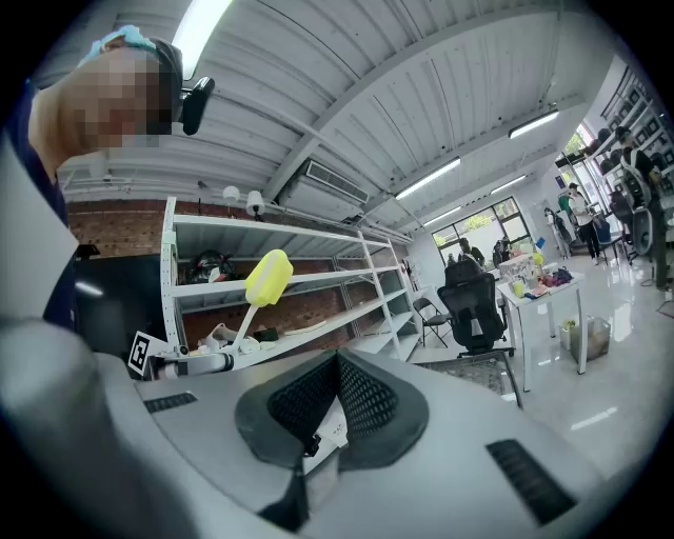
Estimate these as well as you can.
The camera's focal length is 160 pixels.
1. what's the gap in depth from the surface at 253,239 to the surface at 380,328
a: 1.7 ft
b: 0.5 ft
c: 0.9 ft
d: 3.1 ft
d: 3.1 ft
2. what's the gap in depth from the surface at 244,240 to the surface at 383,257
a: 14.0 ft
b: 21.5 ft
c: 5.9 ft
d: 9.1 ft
c: 5.9 ft
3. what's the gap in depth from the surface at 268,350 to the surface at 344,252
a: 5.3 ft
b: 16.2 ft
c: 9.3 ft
a: 5.3 ft
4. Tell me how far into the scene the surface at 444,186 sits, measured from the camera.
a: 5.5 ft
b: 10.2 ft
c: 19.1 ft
b: 10.2 ft
